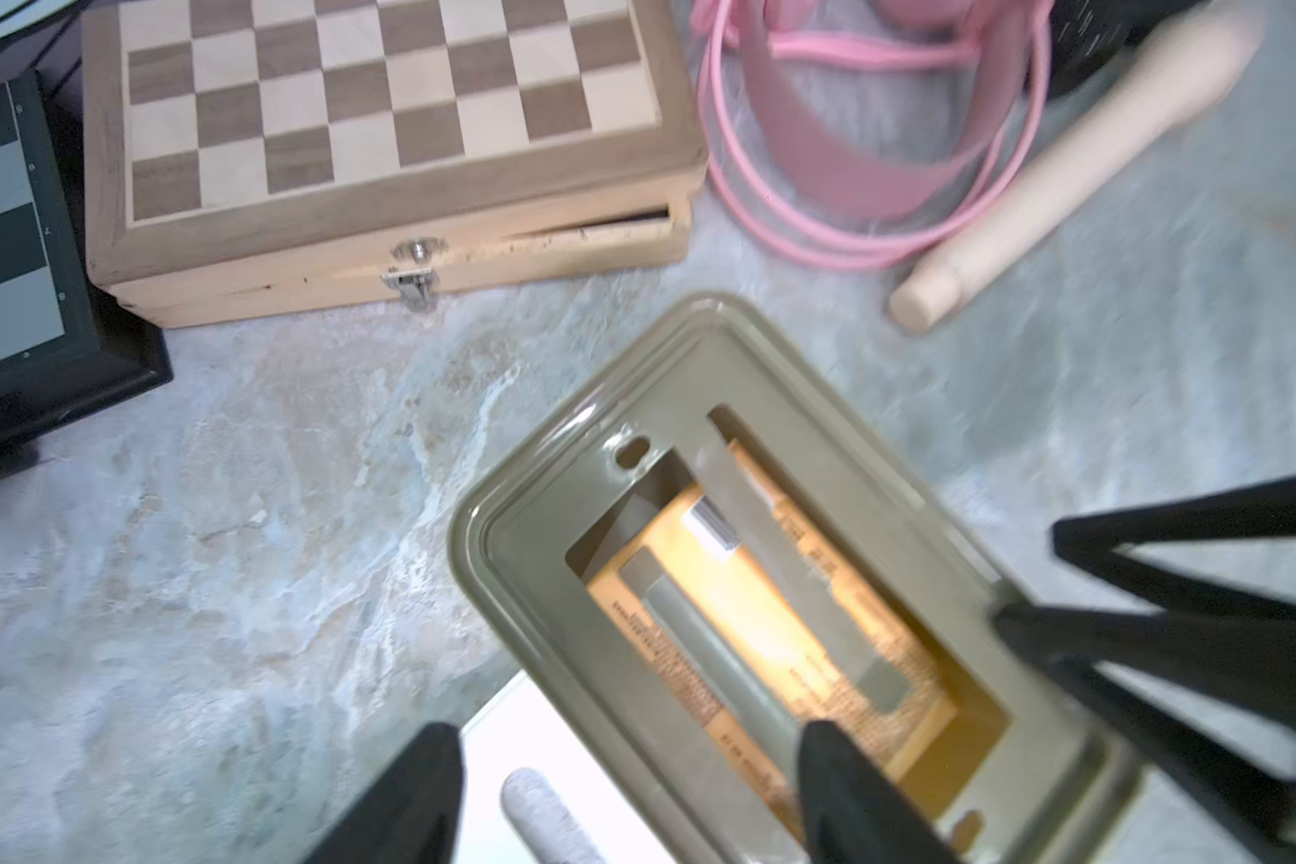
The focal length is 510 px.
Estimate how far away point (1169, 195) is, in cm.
28.6
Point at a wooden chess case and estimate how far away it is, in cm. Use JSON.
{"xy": [384, 118], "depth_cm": 23.9}
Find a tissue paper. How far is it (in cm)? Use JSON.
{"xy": [745, 611], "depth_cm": 16.2}
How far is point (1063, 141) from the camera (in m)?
0.259
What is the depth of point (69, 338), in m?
0.231
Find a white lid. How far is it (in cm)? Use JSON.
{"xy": [485, 735], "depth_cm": 23.5}
